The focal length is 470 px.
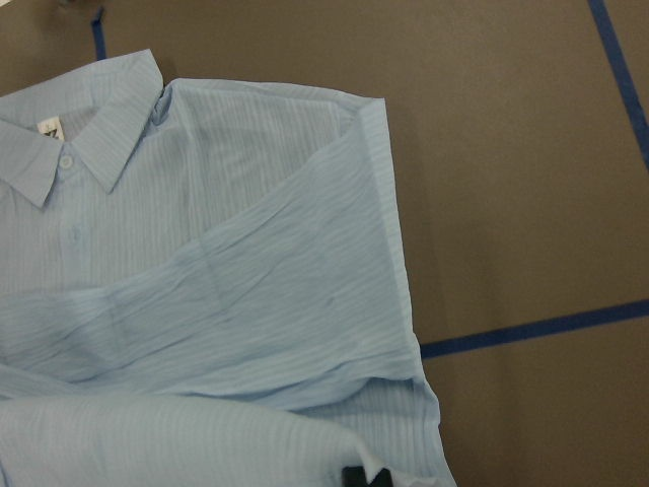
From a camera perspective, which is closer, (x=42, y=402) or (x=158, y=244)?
(x=42, y=402)

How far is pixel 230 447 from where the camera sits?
0.696 ft

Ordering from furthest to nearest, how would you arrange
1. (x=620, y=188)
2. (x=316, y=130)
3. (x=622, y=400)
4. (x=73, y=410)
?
(x=316, y=130)
(x=620, y=188)
(x=622, y=400)
(x=73, y=410)

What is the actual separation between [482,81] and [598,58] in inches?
3.10

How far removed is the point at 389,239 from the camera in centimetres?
32.1

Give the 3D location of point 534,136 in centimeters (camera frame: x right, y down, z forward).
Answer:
(14.6, -7.4, 32.7)

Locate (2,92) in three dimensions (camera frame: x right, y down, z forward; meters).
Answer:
(-0.308, -0.142, 0.445)

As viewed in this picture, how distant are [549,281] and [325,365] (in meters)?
0.159

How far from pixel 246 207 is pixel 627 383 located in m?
0.284

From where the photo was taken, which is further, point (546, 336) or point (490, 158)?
point (490, 158)

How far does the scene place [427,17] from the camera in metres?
0.360

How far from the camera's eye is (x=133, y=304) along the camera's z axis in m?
0.376

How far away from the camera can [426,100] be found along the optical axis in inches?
13.74

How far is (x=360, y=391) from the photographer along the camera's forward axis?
1.051 ft

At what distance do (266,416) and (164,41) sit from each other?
34.3 centimetres

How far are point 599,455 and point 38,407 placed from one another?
338 millimetres

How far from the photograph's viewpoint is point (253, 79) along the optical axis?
386 mm

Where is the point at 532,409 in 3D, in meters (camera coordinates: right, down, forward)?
(0.132, 0.107, 0.299)

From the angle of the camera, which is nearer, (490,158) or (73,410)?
(73,410)

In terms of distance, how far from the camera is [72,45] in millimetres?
435

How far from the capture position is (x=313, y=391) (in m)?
0.319

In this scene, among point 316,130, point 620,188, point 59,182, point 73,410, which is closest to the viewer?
point 73,410

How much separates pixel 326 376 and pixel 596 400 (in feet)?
0.561
